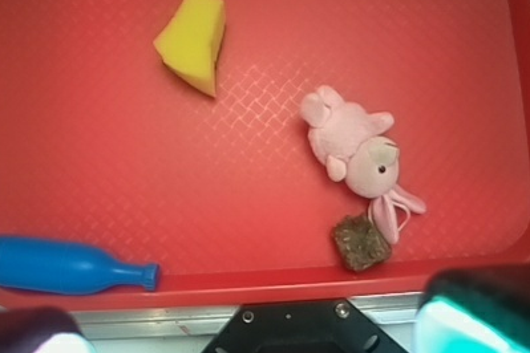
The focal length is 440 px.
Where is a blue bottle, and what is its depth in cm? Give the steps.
Position in the image: (68, 266)
Edge pixels: (66, 295), (73, 243)
Size in pixels = √((73 − 66)² + (295 − 243)²) = 52 px
Actual size ≈ 3.4 cm
Depth = focal length × actual size ÷ size in pixels = 440 × 3.4 ÷ 52 = 28.8 cm
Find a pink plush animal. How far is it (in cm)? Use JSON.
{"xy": [353, 147], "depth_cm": 28.7}
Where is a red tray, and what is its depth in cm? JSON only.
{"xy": [257, 254], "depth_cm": 30.3}
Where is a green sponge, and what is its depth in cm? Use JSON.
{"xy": [193, 41], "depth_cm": 29.8}
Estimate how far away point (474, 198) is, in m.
0.308
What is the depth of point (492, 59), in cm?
31.8
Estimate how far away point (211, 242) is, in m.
0.303
